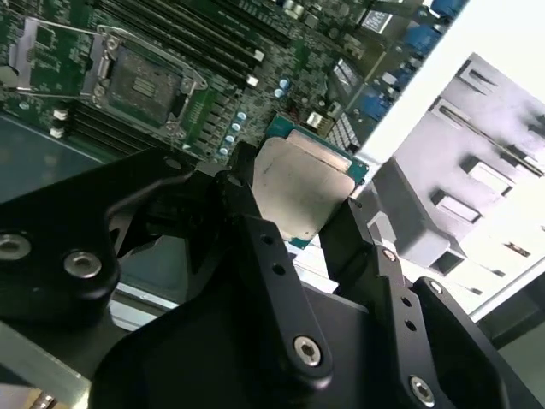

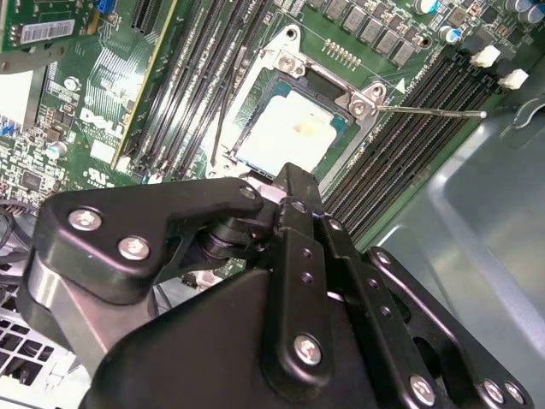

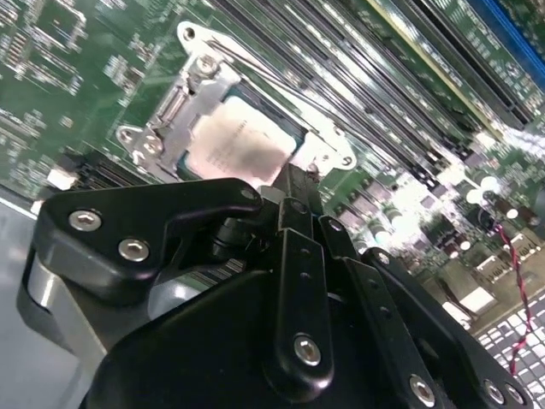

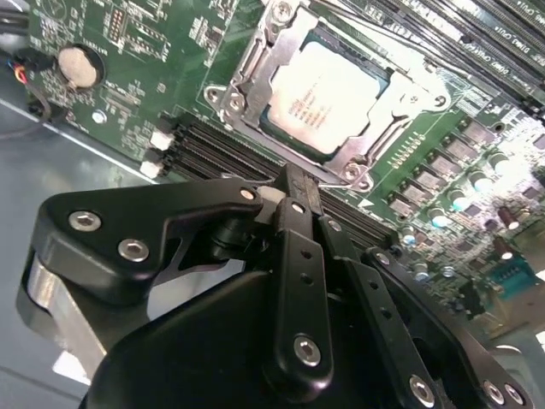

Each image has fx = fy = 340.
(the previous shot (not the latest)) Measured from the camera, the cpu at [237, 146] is 16.1 centimeters away.
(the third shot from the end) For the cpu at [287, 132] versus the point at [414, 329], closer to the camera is the point at [414, 329].
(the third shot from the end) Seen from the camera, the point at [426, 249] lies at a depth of 19.4 centimeters.
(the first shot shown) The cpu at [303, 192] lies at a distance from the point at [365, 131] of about 9.0 centimeters.
